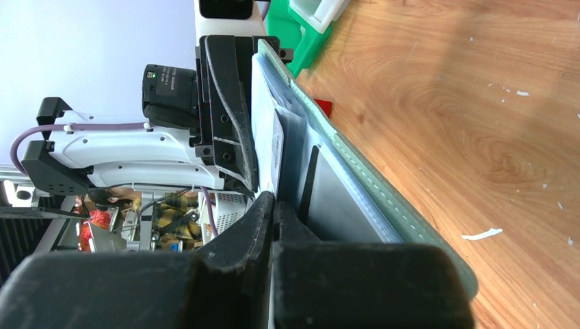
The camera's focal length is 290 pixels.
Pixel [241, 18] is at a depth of 24 centimeters.
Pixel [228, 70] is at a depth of 21 centimeters.
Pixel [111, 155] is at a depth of 37 centimeters.
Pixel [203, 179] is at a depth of 46 centimeters.
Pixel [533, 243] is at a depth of 19 centimeters.
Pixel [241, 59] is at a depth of 22 centimeters.
